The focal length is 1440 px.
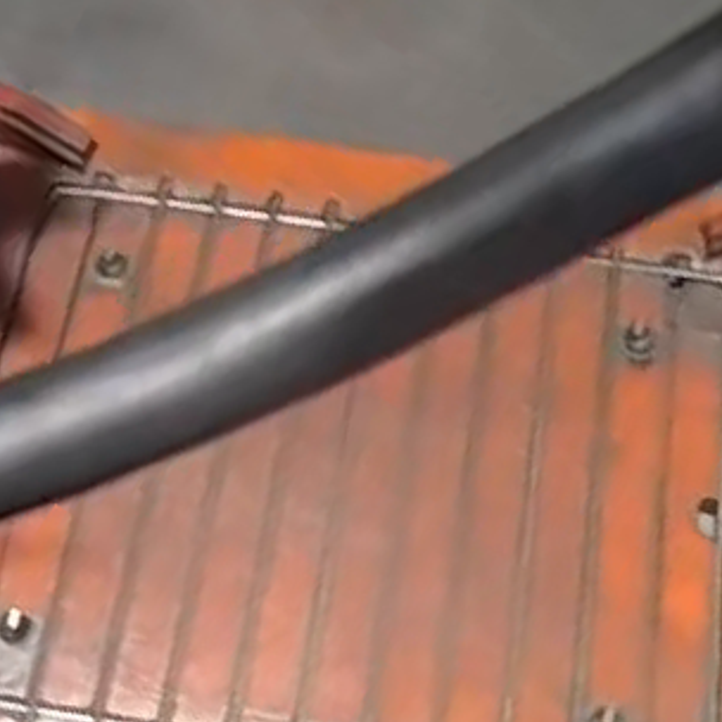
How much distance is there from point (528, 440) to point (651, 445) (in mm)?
39

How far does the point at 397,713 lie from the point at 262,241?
0.557 feet

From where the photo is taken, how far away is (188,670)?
0.437 metres

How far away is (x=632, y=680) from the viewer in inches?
17.24

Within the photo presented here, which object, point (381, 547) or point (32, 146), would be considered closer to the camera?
point (381, 547)

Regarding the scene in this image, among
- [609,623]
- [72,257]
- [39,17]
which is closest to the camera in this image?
[609,623]

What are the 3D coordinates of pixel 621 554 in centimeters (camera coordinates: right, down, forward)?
(8.1, 6.0, 45.4)

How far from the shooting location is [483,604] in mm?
449

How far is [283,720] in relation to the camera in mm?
432

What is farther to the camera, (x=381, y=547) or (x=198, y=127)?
(x=198, y=127)

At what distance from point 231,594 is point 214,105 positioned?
0.191 metres

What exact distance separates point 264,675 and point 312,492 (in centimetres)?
6.0

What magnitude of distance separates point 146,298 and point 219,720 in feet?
0.480

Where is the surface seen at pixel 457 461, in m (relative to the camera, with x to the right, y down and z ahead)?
(0.031, 0.033, 0.469)

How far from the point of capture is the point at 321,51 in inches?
21.61

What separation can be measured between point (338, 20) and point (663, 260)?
15.7 cm

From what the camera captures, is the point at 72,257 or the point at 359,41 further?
the point at 359,41

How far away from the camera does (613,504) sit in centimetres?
46.1

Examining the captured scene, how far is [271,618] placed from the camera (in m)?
0.445

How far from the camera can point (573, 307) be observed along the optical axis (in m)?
0.489

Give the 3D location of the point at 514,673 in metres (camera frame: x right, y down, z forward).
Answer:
(0.046, 0.094, 0.439)

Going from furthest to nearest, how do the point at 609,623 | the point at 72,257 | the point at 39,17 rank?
the point at 39,17 > the point at 72,257 > the point at 609,623

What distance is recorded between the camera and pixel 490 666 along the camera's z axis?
1.443 ft
